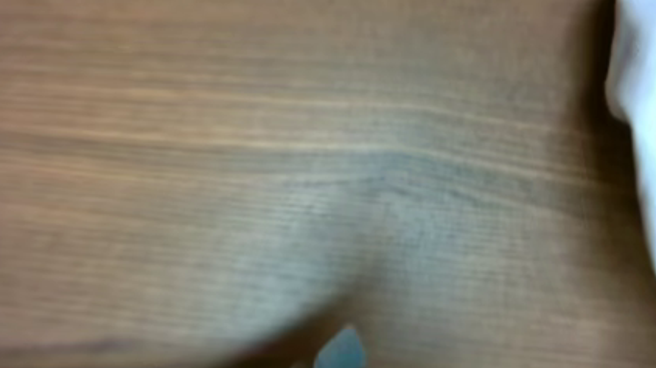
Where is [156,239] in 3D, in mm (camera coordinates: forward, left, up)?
(240, 82, -27)

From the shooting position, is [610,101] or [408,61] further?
[408,61]

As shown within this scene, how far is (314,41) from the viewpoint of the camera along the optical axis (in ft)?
0.81

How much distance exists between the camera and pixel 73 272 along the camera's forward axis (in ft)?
0.79

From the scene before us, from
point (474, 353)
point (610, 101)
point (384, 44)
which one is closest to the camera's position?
point (610, 101)

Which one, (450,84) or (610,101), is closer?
(610,101)

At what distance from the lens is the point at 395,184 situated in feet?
0.78

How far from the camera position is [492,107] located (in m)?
0.24

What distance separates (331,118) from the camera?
242 millimetres

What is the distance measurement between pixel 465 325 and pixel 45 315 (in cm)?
19.9

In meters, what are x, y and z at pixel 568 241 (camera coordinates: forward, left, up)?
(0.228, -0.109, -0.026)

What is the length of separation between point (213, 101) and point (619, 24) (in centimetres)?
17.4

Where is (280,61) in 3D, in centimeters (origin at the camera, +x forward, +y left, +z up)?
(24.8, 2.3, 5.9)

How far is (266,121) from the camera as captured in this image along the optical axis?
0.801 ft

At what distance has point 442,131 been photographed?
0.24m

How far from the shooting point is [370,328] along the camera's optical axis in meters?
0.23

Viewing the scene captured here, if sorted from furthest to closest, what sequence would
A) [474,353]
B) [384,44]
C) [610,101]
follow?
[384,44]
[474,353]
[610,101]

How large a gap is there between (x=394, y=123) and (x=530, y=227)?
0.260 ft

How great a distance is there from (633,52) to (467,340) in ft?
0.44

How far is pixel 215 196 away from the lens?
9.48 inches

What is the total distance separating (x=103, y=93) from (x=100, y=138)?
23mm

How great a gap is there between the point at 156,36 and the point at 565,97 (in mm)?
199

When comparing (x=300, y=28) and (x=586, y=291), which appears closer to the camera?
(x=586, y=291)
